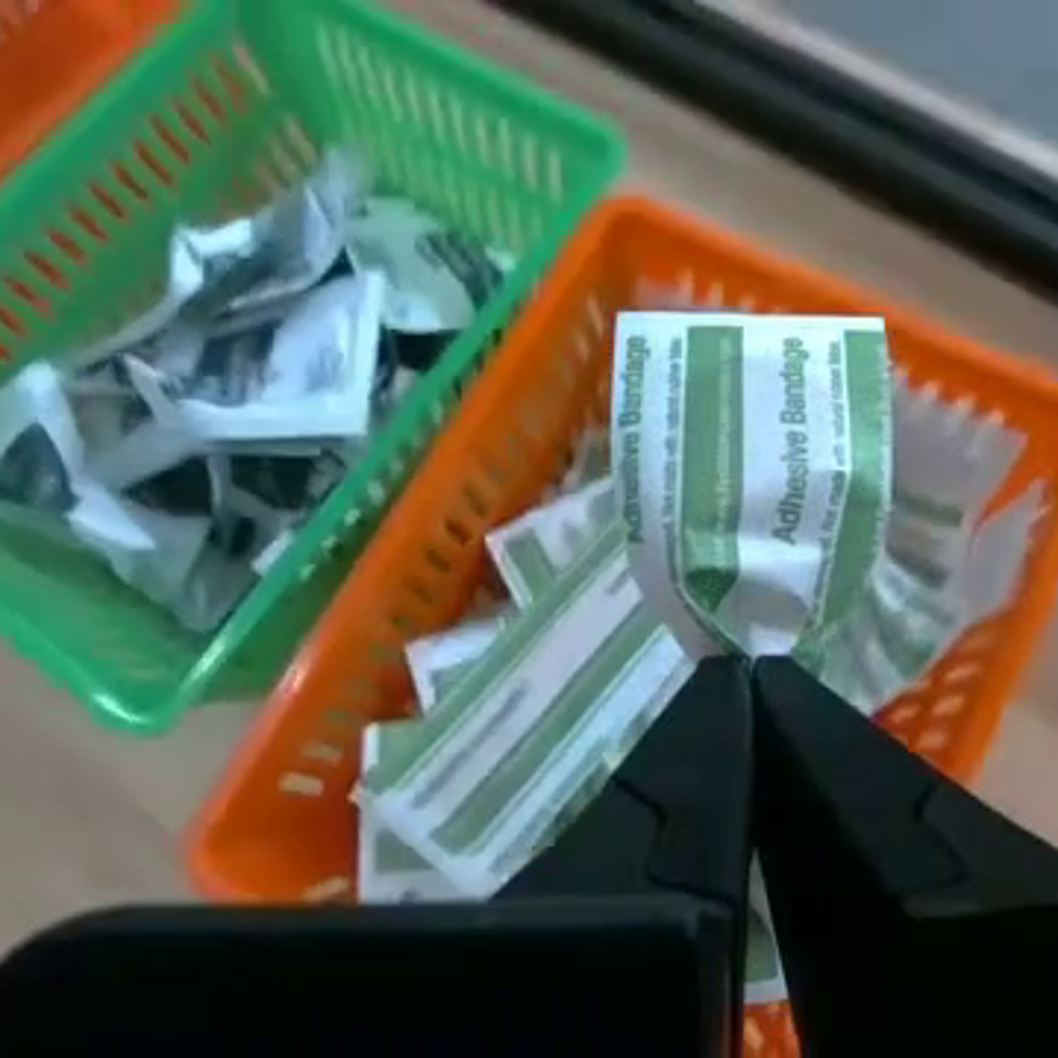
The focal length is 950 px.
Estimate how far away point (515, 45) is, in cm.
27.8
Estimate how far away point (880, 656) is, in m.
0.18
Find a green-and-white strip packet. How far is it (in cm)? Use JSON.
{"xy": [477, 792], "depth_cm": 16.4}
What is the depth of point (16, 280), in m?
0.21
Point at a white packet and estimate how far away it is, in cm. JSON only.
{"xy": [268, 380], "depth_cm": 19.8}
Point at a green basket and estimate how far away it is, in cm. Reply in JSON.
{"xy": [280, 77], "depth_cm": 24.1}
